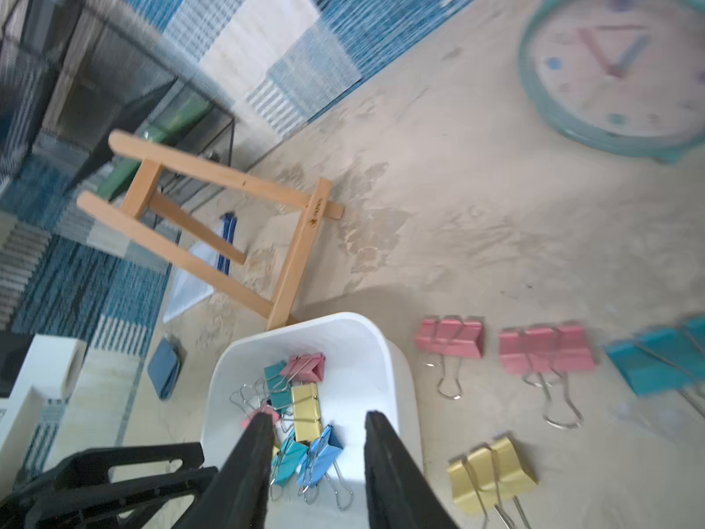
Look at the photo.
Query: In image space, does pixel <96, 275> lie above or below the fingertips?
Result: Above.
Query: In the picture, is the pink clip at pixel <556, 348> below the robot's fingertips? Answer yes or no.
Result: No.
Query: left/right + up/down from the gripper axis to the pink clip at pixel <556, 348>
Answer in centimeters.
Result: right by 15.9 / down by 4.9
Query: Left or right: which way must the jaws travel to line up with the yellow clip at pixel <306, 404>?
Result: left
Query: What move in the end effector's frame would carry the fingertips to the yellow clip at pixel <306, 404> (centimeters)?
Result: left by 1.4 / down by 18.3 / forward by 15.9
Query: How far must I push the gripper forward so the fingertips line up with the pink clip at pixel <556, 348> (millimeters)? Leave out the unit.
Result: 92
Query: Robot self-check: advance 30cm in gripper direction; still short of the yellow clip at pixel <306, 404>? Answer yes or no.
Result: No.
